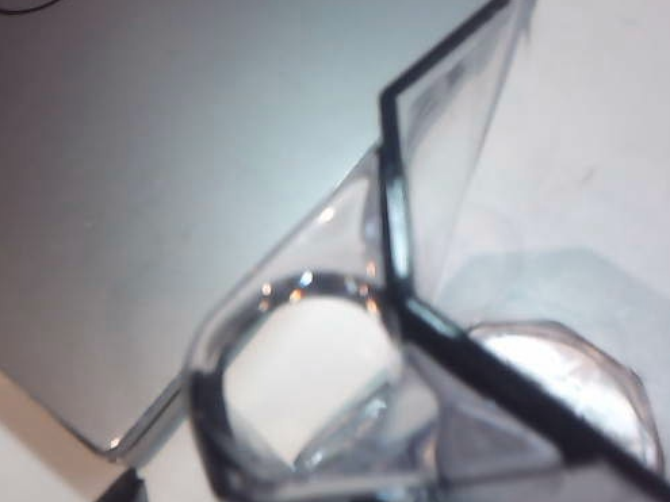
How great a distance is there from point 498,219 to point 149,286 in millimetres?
105

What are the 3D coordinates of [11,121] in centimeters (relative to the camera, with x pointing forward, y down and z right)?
(20.0, -4.3, -10.7)

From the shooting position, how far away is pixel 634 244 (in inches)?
7.24

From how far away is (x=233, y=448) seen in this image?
0.158m

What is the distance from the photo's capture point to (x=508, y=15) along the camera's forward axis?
23.4cm

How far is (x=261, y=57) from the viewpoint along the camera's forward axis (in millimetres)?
207

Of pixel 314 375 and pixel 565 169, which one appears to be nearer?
pixel 314 375

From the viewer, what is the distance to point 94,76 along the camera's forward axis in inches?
8.19

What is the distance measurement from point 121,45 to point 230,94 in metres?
0.050

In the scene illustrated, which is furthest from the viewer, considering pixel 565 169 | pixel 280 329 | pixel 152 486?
pixel 565 169

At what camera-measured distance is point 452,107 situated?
0.217 meters

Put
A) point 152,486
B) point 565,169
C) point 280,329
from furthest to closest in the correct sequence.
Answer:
point 565,169 > point 280,329 > point 152,486

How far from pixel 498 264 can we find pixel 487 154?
0.136 feet

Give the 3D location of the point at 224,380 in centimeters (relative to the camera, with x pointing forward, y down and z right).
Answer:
(16.9, 3.6, -3.1)

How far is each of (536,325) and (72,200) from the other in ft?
0.454

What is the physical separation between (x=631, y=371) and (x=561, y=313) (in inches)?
0.88

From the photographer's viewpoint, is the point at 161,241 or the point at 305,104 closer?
the point at 161,241

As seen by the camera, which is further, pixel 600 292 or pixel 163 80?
pixel 163 80

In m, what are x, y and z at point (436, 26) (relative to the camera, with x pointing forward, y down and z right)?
(0.209, -0.075, 0.034)

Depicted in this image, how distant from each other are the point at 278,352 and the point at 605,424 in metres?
0.086

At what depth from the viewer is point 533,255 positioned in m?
0.184

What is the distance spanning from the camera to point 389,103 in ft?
0.645

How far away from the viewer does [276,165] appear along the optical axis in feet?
0.598
